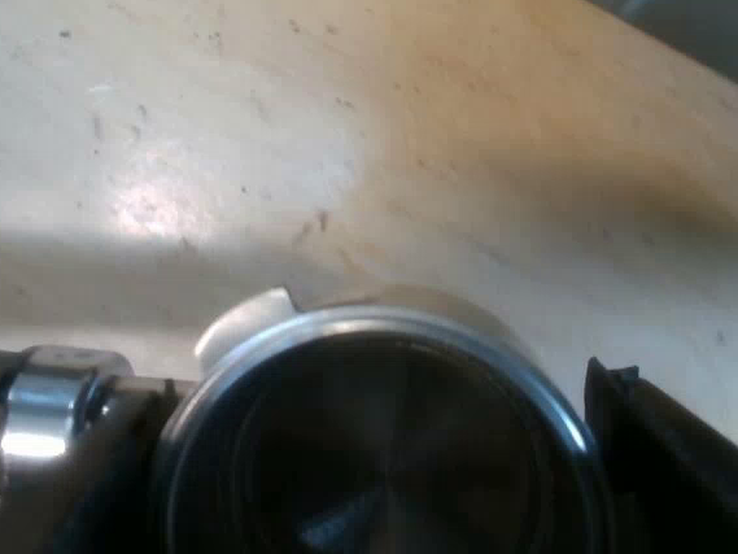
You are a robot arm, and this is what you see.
Which sits closer to the camera, the point at <92, 435> or the round metal basket at <378, 458>, in this frame?
Answer: point at <92, 435>
how far between the point at <345, 127> and the round metal basket at <378, 458>
[meters] Leave out the unit.
Answer: 0.081
Say the depth of the point at <547, 366>. [meters] Leave out the unit.
Answer: 0.182
Tell me if the point at <633, 145> is nearer to the camera than 0.09 m. Return a boolean.
Answer: false
Can you tell how far the point at <637, 305> is from the camera in meters? Leave out the unit.
Answer: 0.178
